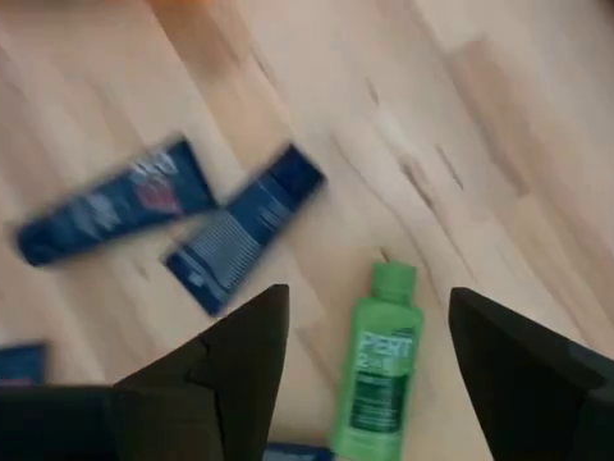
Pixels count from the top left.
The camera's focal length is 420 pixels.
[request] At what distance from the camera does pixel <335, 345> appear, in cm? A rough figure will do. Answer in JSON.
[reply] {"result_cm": 23}
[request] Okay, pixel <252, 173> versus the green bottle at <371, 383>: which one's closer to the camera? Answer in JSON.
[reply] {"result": "green bottle at <371, 383>"}
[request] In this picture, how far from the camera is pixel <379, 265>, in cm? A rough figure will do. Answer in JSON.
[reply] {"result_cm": 21}
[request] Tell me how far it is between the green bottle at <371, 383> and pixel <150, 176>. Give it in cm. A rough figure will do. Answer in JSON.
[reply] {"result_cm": 16}
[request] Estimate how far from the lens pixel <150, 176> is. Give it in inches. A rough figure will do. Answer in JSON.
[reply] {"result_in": 9}
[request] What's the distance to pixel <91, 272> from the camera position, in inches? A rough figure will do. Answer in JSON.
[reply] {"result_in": 10}
